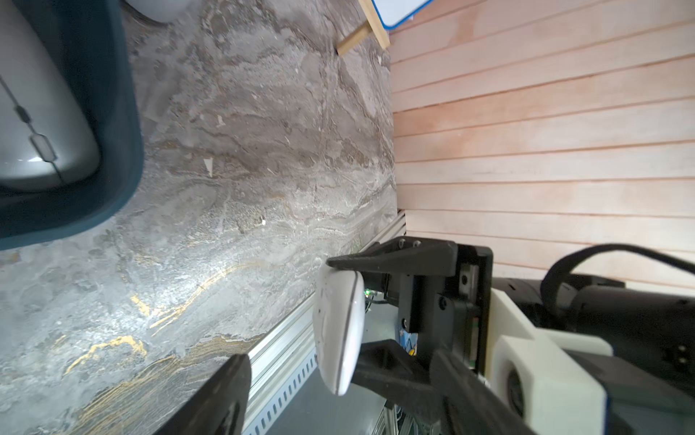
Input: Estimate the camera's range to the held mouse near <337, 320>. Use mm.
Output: 130
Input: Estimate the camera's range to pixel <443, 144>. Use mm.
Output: 674
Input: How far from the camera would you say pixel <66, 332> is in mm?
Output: 181
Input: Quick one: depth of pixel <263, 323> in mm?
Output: 335
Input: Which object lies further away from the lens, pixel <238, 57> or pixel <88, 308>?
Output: pixel <238, 57>
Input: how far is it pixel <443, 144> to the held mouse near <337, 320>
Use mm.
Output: 663
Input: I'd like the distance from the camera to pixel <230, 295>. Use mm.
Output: 291
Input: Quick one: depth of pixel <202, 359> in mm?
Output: 268
